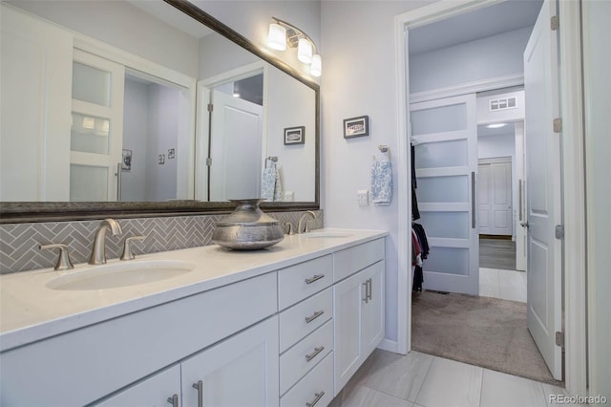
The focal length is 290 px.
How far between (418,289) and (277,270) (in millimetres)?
2713

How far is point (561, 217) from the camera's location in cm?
161

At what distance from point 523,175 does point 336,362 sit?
483 cm

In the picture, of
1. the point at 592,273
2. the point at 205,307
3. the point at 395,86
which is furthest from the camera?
the point at 395,86

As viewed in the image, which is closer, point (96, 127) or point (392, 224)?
point (96, 127)

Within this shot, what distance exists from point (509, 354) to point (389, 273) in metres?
0.94

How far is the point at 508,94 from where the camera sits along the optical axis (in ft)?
14.3

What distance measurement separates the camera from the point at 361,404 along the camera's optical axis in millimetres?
1493

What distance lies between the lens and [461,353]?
6.45 feet

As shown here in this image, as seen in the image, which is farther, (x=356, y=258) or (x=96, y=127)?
(x=356, y=258)

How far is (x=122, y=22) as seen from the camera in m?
1.14

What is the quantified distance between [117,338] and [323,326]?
34.2 inches

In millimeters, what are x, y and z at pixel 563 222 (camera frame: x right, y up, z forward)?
(1420, -102, 1596)

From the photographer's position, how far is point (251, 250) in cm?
126

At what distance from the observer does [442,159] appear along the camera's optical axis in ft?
11.2

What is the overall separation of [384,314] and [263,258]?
1301 mm

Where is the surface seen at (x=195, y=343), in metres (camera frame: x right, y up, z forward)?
(-0.28, -0.36, 0.75)

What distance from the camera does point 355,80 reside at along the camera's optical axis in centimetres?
222

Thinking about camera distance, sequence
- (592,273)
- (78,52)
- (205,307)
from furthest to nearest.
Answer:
(592,273)
(78,52)
(205,307)

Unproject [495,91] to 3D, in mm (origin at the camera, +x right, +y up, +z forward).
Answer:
(2076, 1229, 3180)

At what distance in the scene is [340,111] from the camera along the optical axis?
229cm

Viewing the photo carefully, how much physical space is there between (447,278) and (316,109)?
2.47 m
